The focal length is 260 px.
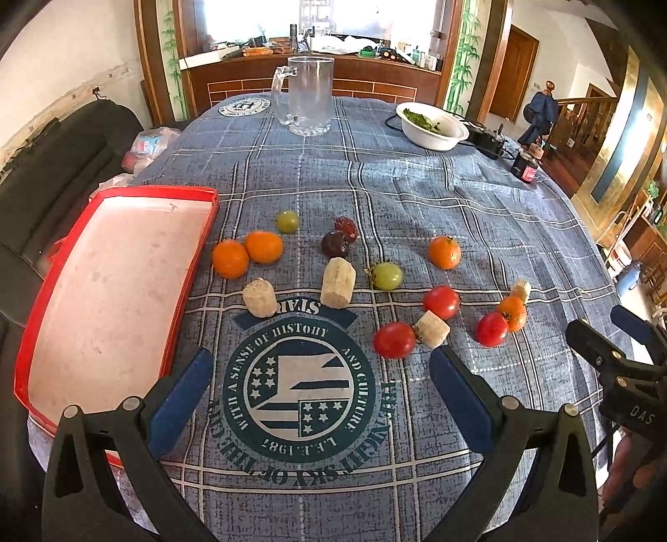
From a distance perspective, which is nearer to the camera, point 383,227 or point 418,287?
point 418,287

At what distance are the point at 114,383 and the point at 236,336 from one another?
129 mm

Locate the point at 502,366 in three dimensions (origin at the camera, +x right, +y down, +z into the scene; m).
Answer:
(0.175, 0.089, 0.190)

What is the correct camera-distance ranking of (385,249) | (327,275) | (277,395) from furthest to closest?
(385,249) > (327,275) > (277,395)

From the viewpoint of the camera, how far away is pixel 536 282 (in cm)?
25.2

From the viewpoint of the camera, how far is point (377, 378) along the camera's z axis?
0.621 ft

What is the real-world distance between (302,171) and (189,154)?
22.1cm

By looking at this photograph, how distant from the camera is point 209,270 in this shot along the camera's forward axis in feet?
0.786

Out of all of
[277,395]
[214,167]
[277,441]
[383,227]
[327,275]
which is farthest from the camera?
[214,167]

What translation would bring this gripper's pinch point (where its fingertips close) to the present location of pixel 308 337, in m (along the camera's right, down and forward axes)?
(-0.010, 0.018, 0.077)

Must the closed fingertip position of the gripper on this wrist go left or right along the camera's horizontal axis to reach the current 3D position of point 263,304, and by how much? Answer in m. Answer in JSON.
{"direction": "left", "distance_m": 0.046}

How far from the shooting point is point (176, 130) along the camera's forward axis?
81.4 cm

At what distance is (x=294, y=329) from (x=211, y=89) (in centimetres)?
128.6

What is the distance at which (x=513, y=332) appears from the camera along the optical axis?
0.199 m

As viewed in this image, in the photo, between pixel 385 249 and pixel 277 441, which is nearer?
pixel 277 441

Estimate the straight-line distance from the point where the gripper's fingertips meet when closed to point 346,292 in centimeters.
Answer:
8.4

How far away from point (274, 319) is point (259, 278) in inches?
1.47

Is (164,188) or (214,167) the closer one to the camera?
(164,188)

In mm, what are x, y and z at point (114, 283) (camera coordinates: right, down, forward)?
(-225, 10, 213)

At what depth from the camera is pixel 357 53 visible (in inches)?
32.26

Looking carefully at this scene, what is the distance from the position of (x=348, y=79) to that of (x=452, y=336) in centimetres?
109.9

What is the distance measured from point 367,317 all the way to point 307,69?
1.275 feet

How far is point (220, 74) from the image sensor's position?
2.821ft

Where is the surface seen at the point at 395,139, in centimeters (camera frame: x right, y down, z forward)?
(14.4, -25.8, 43.4)

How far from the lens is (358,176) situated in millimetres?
343

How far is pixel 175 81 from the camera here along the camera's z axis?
96.9 cm

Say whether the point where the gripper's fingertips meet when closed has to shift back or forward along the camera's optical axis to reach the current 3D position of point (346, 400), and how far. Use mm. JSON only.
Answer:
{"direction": "forward", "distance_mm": 47}
